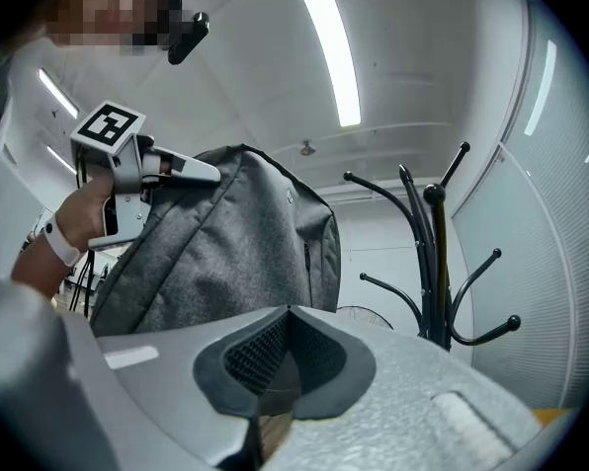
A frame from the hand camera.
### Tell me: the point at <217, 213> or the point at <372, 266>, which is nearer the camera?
Going with the point at <217, 213>.

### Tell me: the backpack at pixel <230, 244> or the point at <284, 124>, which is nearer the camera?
Going with the backpack at pixel <230, 244>.

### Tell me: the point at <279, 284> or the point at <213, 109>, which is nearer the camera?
Going with the point at <279, 284>.

